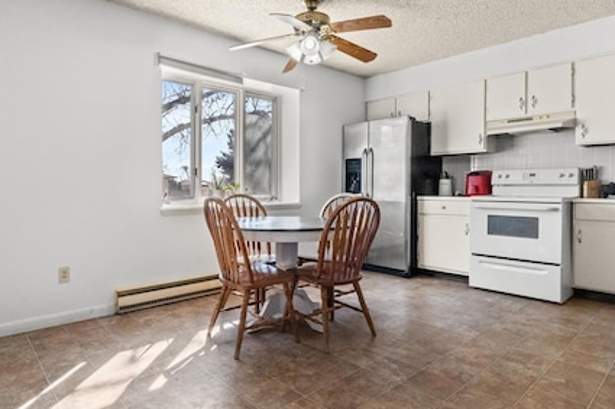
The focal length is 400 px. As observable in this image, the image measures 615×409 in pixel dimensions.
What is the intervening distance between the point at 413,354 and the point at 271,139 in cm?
291

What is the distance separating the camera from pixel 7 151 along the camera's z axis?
250 cm

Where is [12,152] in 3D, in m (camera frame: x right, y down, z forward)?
(-1.95, -0.34, 2.52)

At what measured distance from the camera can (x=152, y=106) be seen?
10.6ft

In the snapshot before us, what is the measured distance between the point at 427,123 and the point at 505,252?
1.70 metres

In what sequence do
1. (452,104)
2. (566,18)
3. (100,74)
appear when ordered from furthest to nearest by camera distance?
1. (452,104)
2. (566,18)
3. (100,74)

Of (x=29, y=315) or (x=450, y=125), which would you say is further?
(x=450, y=125)

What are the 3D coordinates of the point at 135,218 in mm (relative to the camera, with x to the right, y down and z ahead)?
(-1399, 117, 3158)

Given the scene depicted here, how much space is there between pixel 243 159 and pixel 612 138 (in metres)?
3.29

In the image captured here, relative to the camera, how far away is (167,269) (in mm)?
3374

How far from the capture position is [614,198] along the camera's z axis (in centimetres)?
360

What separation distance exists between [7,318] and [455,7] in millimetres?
3996

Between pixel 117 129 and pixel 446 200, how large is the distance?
3.25 metres

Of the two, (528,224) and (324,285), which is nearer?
(324,285)

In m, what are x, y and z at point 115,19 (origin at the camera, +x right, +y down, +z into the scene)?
(-1.50, -1.44, 3.02)

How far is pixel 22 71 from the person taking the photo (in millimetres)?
2556

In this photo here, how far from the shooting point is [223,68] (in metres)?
3.76

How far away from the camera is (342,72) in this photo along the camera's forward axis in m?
5.06

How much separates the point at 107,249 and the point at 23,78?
1.31 meters

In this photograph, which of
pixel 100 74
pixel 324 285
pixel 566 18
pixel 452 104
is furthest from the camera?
pixel 452 104

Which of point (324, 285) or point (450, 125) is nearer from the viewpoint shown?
point (324, 285)

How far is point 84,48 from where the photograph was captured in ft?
9.35

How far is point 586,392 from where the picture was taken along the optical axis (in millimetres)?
1996
